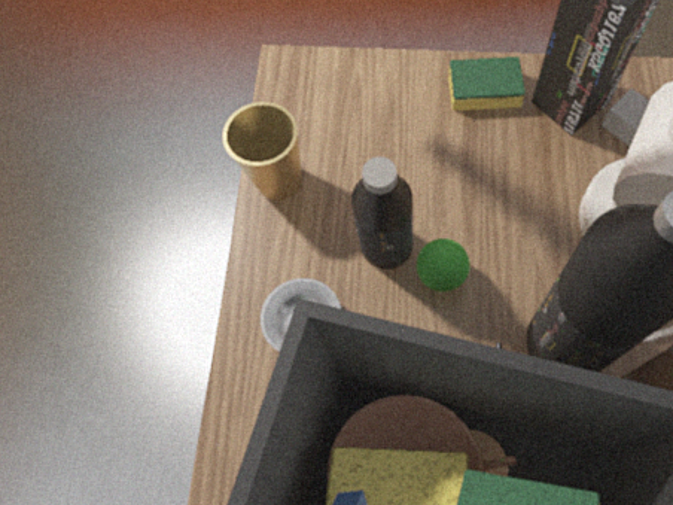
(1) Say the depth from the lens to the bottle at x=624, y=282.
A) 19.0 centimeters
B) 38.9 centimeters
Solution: B) 38.9 centimeters
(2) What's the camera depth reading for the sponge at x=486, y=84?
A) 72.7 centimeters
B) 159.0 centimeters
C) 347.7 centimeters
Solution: A) 72.7 centimeters
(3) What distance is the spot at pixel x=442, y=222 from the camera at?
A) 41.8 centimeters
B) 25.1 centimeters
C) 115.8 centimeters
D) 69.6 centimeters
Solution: D) 69.6 centimeters
